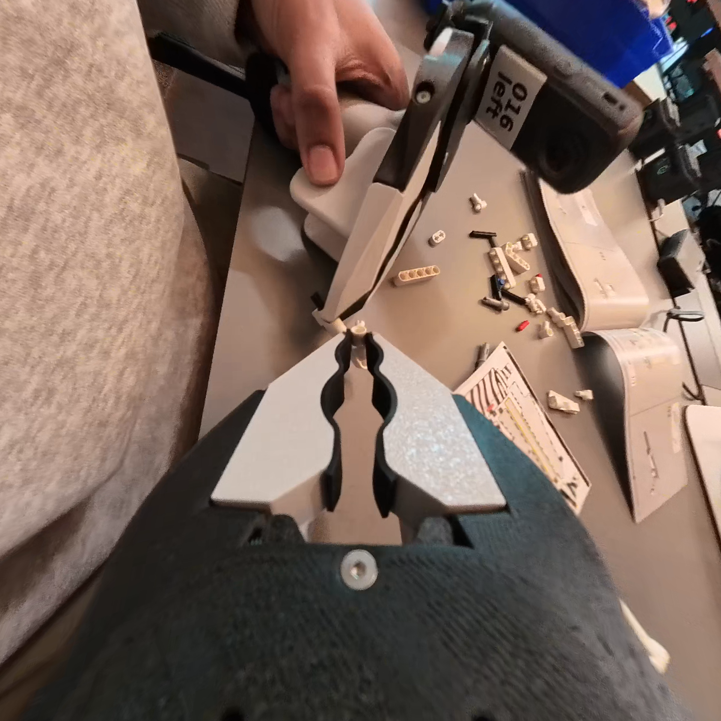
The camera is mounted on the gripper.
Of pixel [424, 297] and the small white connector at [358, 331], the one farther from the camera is pixel [424, 297].
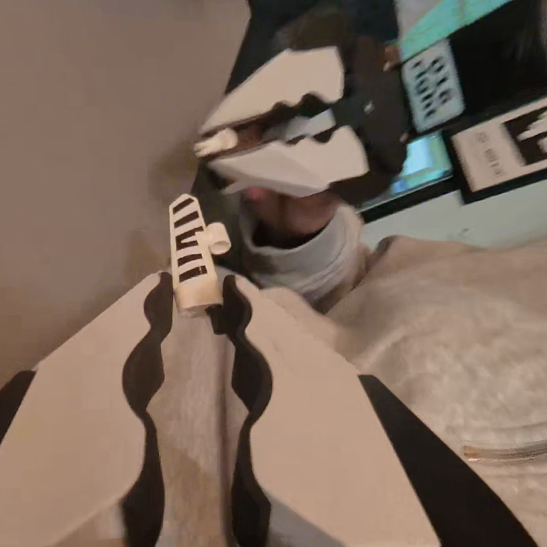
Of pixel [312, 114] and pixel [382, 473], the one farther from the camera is pixel [312, 114].
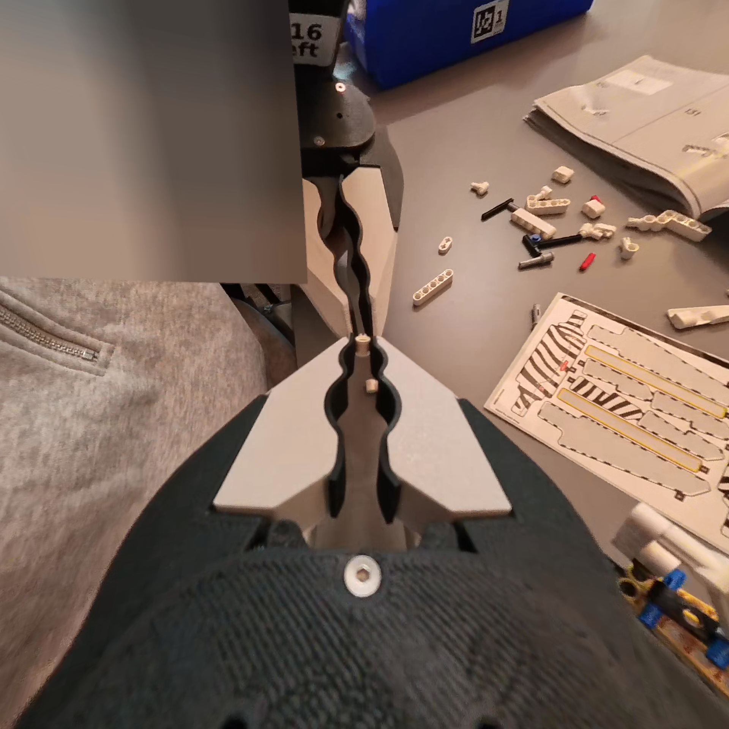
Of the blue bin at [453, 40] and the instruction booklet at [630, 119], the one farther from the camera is the blue bin.
